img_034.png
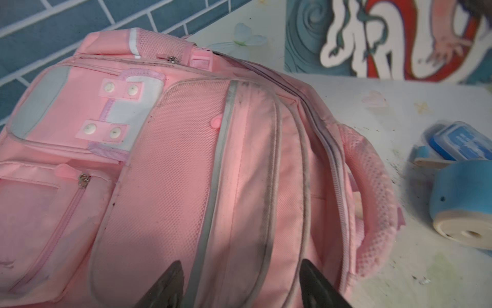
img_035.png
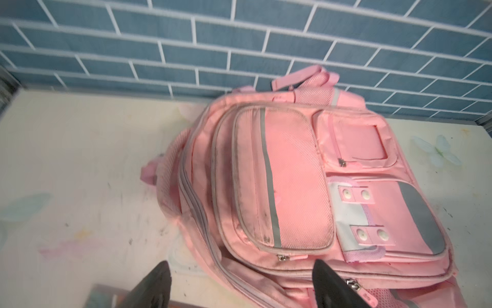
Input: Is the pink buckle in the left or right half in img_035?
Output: Right
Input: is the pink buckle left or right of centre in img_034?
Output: Left
